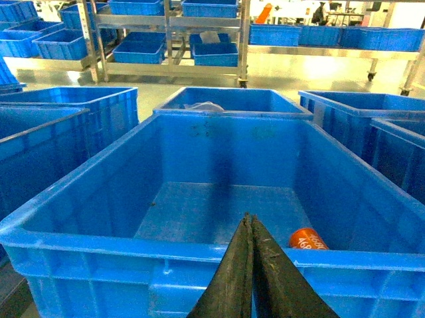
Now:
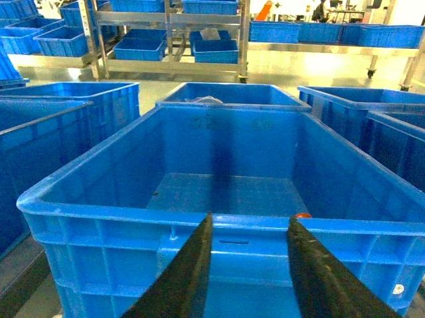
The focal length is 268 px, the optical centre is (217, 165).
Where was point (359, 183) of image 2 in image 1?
[366, 200]
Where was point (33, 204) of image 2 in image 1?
[12, 233]
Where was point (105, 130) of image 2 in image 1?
[101, 137]
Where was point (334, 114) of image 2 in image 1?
[336, 121]
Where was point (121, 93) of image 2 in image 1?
[119, 98]
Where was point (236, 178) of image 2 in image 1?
[236, 187]
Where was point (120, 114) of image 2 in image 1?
[117, 120]
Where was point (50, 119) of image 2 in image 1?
[43, 129]
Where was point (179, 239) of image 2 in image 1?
[173, 273]
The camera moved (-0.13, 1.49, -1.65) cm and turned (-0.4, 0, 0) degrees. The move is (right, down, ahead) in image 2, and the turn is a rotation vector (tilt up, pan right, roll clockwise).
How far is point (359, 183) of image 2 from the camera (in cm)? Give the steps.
In image 1: (366, 200)
Lens distortion: small
Corrected for the turn = (366, 200) rotated by (0.4, 0, 0) degrees = (366, 198)
Parallax in y = 198 - 183 = 15 px
Pixels from centre = 198 - 165 = 33 px
Depth = (focal length · move down - pixels from centre · move ahead) / parallax = (268 · 1.49 - 33 · (-1.65)) / 15 = (399.32 - (-54.45)) / 15 = 453.77 / 15 = 30.3 cm
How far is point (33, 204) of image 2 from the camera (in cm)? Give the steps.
In image 1: (12, 233)
Lens distortion: small
Corrected for the turn = (12, 233) rotated by (0.4, 0, 0) degrees = (12, 231)
Parallax in y = 231 - 204 = 27 px
Pixels from centre = 231 - 165 = 66 px
Depth = (focal length · move down - pixels from centre · move ahead) / parallax = (268 · 1.49 - 66 · (-1.65)) / 27 = (399.32 - (-108.9)) / 27 = 508.22 / 27 = 18.8 cm
